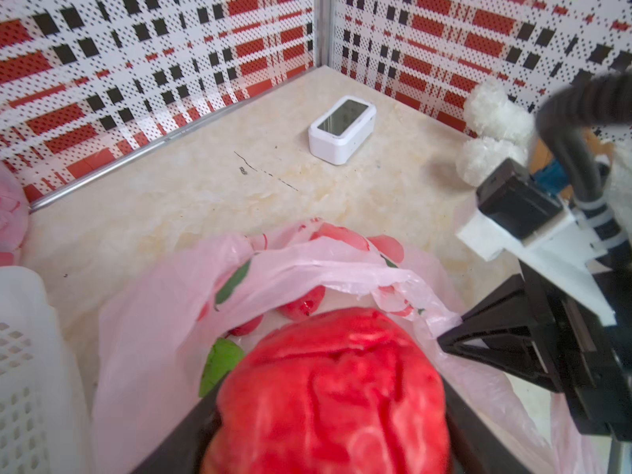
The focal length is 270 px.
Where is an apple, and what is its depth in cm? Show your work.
Pixel: (332, 390)
Endpoints: (219, 390), (444, 390)
Span in the image = 444 − 219 = 225 px
Actual span ≈ 5.9 cm
Depth = focal length × actual span / span in the image = 270 × 5.9 / 225 = 7.1 cm
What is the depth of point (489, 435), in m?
0.064
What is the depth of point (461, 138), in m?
0.536
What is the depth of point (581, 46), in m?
0.403
